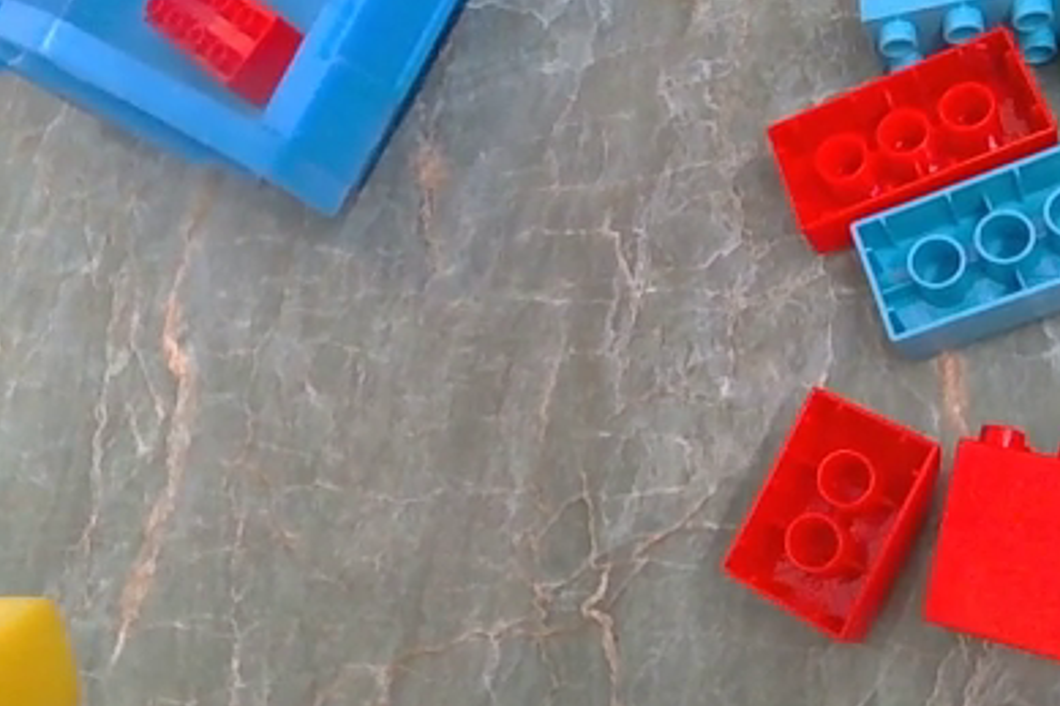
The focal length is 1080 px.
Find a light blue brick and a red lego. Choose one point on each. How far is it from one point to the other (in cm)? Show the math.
Light blue brick: at (1055, 230), depth ≈ 23.8 cm
Red lego: at (827, 535), depth ≈ 24.5 cm
Offset in the image plane ≈ 8.5 cm
Depth offset = 24.5 − 23.8 = 0.7 cm
Straight-line distance = √(offset in the image plane² + depth offset²) = √(8.5² + 0.7²) = 8.5 cm
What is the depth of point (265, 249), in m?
0.373
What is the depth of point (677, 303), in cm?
29.8
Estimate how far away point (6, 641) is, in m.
0.084
